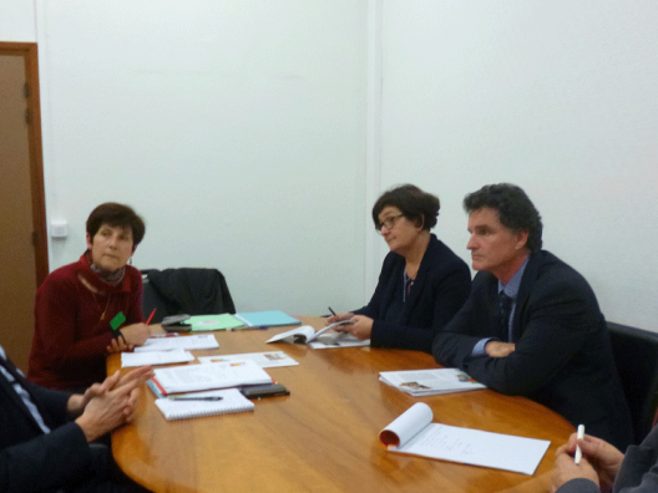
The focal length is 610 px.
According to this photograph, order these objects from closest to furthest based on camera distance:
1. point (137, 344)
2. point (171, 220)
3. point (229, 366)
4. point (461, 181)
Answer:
point (229, 366)
point (137, 344)
point (461, 181)
point (171, 220)

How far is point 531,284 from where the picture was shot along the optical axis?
1.95 meters

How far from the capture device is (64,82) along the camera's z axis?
3.96 meters

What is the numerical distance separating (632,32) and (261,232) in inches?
107

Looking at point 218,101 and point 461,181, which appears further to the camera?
point 218,101

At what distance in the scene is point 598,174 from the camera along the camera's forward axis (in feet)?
8.04

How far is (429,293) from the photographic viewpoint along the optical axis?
8.45 ft

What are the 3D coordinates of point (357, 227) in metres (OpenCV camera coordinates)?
(0.21, -0.14, 4.65)

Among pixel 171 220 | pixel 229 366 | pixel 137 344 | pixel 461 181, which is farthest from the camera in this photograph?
pixel 171 220

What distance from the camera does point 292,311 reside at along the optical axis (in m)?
4.52

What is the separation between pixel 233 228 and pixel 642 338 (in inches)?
116

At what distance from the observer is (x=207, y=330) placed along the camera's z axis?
108 inches

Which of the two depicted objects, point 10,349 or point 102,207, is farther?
point 10,349

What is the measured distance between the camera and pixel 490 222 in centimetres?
205

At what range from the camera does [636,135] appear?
226cm

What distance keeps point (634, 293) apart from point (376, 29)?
2.92 m

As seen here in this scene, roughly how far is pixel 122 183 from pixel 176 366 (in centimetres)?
237

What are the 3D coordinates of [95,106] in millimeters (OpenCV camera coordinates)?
(-1509, -900, 4020)

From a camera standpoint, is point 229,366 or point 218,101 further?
point 218,101

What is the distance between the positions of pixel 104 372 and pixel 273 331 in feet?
2.35

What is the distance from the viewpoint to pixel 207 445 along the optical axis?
1.34m

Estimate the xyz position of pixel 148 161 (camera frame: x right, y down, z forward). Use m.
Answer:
(-1.20, -0.56, 4.14)

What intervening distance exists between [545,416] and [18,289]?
3.47 meters
